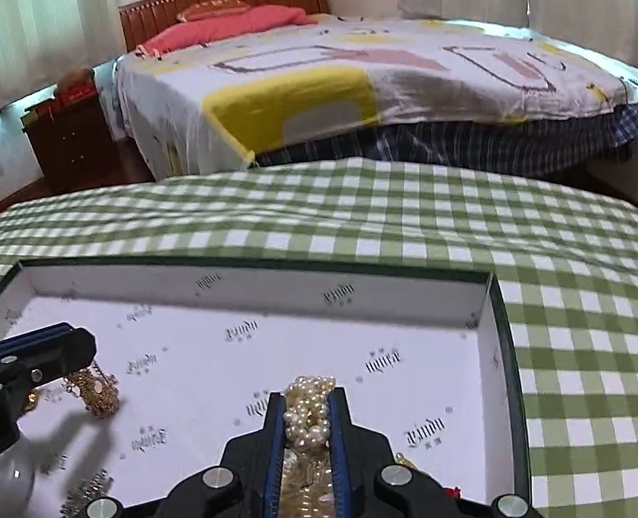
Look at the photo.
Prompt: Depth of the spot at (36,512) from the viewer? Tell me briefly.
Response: Roughly 11.3 centimetres.

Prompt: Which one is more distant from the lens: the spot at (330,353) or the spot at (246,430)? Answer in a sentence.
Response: The spot at (330,353) is further.

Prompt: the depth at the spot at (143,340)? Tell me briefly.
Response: About 19.9 centimetres.

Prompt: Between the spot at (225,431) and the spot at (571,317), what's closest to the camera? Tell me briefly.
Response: The spot at (225,431), I think.

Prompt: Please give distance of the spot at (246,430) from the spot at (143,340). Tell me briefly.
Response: Looks like 8.9 centimetres.

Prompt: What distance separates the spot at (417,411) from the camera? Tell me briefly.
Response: Approximately 15.2 centimetres.

